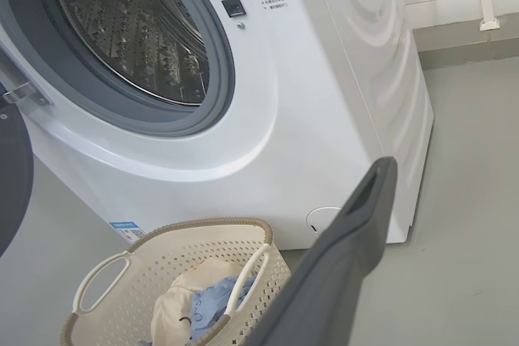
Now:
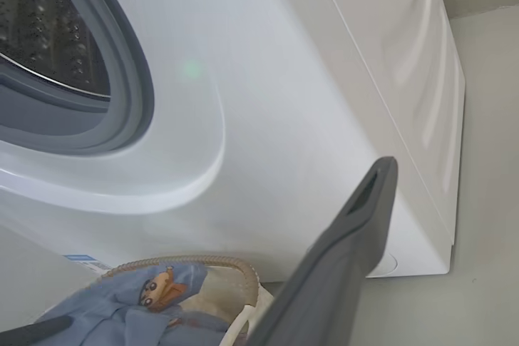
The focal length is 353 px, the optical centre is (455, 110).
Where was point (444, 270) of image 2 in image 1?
[403, 240]
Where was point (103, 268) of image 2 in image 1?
[140, 234]
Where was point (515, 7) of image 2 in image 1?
[481, 63]
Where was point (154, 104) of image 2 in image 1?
[228, 109]
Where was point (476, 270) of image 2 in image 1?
[424, 245]
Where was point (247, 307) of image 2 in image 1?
[261, 247]
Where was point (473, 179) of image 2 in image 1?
[430, 186]
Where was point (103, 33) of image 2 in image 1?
[214, 61]
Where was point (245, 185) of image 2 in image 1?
[275, 162]
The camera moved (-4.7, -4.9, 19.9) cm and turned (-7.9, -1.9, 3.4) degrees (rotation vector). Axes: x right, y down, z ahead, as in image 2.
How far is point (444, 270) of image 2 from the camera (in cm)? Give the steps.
Match in image 1: (403, 240)
Lens distortion: small
Corrected for the turn = (403, 240) rotated by (7.9, 1.9, -3.4) degrees = (423, 189)
Shift in y = 189 − 270 = -81 px
Pixels from centre = 189 − 110 = 79 px
Depth = (focal length × move down − pixels from centre × move ahead) / shift = (353 × (-4.9) − 79 × 19.9) / (-81) = (-1729.7 − 1572.1) / (-81) = -3301.8 / (-81) = 40.8 cm
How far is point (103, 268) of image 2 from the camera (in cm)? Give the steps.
Match in image 1: (140, 234)
Lens distortion: too large to triangulate
Depth by eye ≈ 48.5 cm
